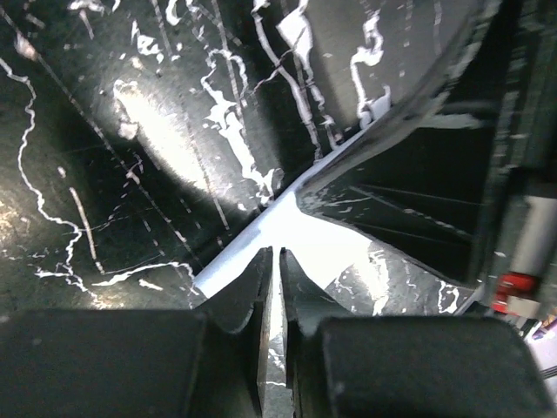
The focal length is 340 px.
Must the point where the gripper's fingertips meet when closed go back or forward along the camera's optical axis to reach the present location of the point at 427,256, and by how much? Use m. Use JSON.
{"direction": "back", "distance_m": 0.027}

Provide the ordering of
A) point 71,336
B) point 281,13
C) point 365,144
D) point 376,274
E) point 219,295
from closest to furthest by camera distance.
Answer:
1. point 71,336
2. point 219,295
3. point 365,144
4. point 281,13
5. point 376,274

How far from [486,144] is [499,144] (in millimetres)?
15

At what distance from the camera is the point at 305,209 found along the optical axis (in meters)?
0.153

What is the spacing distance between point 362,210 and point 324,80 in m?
0.065

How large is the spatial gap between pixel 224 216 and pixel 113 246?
4.7cm

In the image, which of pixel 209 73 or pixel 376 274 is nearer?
pixel 209 73

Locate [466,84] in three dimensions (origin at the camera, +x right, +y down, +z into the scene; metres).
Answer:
(0.043, -0.029, 0.077)

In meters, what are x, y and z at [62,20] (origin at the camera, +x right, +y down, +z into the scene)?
(-0.068, -0.059, 0.104)

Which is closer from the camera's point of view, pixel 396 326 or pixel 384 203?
pixel 396 326

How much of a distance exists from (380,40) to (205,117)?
9.7cm

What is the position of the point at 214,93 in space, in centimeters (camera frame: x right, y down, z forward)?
(-2.6, -4.7, 13.4)

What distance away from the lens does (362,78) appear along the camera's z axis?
6.59 inches

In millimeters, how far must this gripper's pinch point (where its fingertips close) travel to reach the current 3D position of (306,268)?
43

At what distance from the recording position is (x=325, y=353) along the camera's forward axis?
0.035m

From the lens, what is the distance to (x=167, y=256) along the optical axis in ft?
0.474

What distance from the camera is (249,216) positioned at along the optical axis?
15.9cm

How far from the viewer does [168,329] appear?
33 millimetres

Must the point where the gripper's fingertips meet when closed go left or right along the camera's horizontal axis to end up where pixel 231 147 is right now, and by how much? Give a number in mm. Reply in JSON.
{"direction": "left", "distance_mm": 19}

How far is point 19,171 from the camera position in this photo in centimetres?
11.0

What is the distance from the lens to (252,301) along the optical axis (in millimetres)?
88

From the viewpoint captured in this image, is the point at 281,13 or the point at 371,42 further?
the point at 371,42

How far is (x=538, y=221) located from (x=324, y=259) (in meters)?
0.115

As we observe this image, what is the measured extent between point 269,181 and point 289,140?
2.1cm

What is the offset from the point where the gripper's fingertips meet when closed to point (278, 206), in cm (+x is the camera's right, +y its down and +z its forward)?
(0.2, -2.2, 1.4)

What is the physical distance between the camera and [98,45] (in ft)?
0.363

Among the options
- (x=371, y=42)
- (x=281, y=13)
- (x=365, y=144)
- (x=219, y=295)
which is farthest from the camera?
(x=371, y=42)
